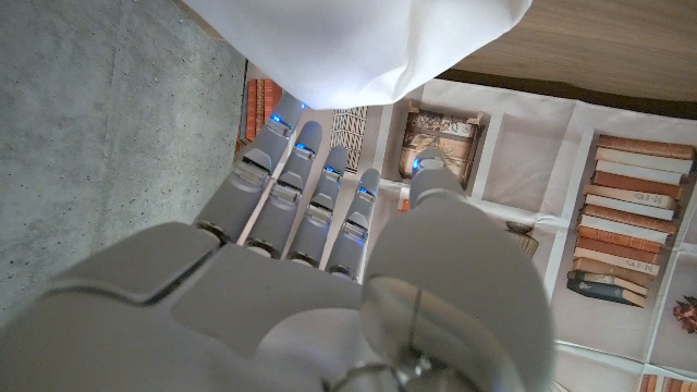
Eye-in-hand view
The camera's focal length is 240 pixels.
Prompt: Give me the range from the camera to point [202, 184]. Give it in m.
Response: 0.606 metres

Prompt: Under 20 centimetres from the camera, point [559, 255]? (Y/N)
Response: N

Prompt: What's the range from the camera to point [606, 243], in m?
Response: 0.418 metres

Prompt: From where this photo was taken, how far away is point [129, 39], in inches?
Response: 14.5 inches

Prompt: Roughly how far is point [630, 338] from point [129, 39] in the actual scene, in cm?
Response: 94.2 centimetres

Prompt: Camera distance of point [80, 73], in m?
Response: 0.320 metres

